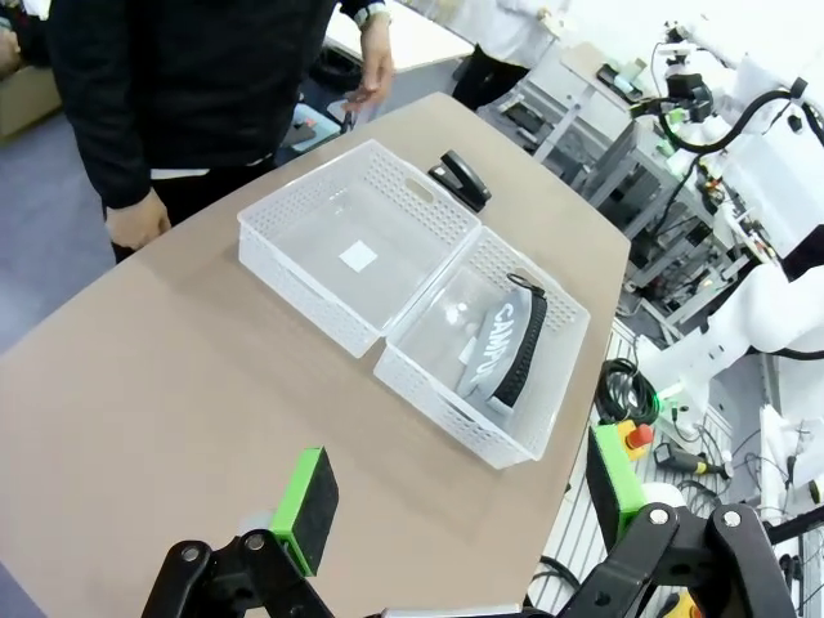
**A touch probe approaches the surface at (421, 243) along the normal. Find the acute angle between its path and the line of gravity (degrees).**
approx. 2°

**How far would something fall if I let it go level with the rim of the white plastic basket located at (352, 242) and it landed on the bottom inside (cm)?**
approx. 7 centimetres

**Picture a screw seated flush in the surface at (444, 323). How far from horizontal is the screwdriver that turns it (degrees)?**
approx. 90°

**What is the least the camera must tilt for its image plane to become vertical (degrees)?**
approx. 46°

